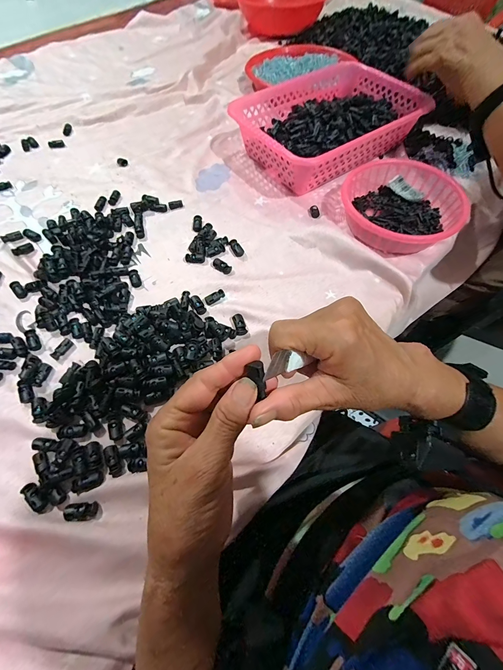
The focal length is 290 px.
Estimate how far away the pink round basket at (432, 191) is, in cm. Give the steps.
Edge pixels: (342, 204), (471, 205)
True size ≈ 19.8 cm
Size in the image = √((471 − 342)² + (205 − 204)²) = 129 px
Distance from the camera = focal length × true size ÷ size in the image = 290 × 19.8 ÷ 129 = 44.5 cm
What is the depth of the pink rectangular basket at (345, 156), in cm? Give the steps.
Edge pixels: (253, 160), (408, 83)
True size ≈ 31.5 cm
Size in the image = √((408 − 253)² + (160 − 83)²) = 173 px
Distance from the camera = focal length × true size ÷ size in the image = 290 × 31.5 ÷ 173 = 52.8 cm
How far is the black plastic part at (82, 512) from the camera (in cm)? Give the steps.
Edge pixels: (62, 514), (101, 510)
True size ≈ 3.7 cm
Size in the image = √((101 − 62)² + (514 − 510)²) = 39 px
Distance from the camera = focal length × true size ÷ size in the image = 290 × 3.7 ÷ 39 = 27.5 cm
